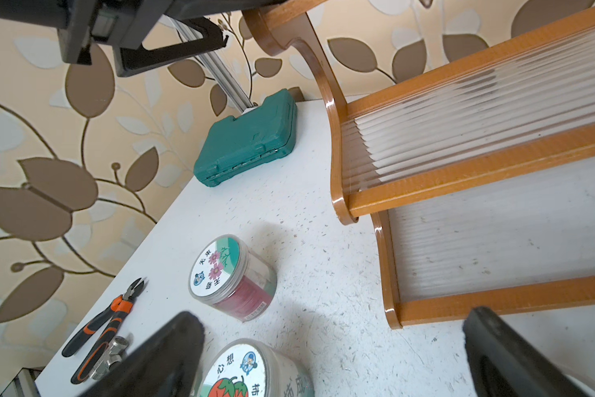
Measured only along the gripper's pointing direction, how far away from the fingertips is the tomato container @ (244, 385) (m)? 0.076
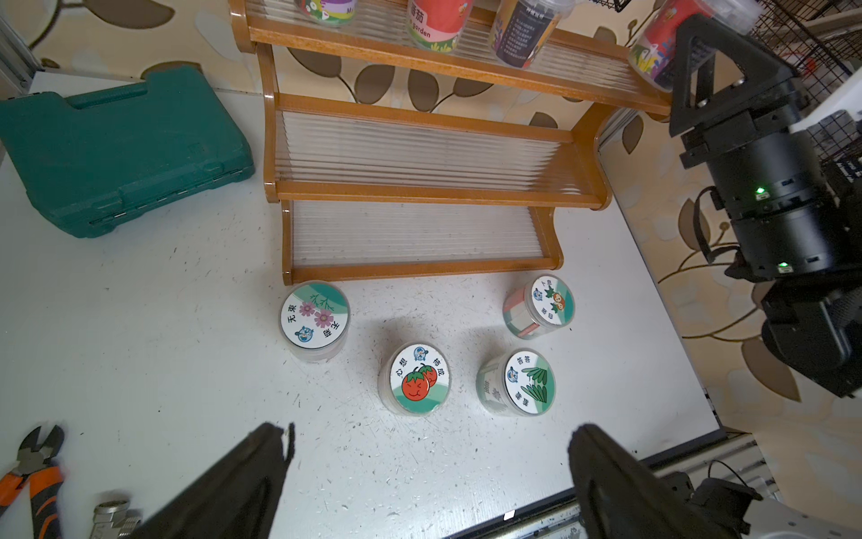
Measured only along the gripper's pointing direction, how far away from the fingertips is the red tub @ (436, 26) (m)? 0.269
